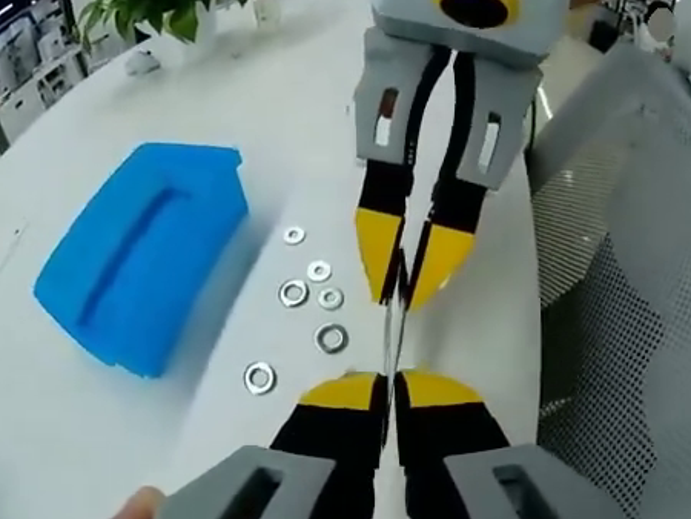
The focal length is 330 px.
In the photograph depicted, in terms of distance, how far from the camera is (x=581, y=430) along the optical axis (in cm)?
14.6

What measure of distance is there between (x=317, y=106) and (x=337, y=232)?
199 millimetres

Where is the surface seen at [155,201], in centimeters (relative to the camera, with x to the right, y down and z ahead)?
(-18.4, -4.9, 27.0)

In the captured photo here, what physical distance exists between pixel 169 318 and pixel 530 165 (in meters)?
0.351

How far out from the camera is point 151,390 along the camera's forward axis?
172mm

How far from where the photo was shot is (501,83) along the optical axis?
11.7 centimetres

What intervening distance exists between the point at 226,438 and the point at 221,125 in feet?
1.092

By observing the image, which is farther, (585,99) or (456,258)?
(585,99)

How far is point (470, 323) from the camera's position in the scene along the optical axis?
18.7 cm

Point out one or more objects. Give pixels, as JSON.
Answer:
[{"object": "tweezers", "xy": [393, 335]}, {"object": "grey mesh chair", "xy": [657, 317]}]

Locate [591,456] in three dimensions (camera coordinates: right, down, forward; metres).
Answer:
(0.140, 0.126, 0.126)

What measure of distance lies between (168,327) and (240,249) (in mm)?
81

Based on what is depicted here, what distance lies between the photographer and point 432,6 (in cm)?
8.3

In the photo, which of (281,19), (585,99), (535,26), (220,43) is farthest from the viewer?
(281,19)

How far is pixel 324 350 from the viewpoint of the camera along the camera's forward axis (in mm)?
185

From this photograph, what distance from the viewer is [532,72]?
0.112m

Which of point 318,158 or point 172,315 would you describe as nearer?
point 172,315

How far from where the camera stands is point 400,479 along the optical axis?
139 mm
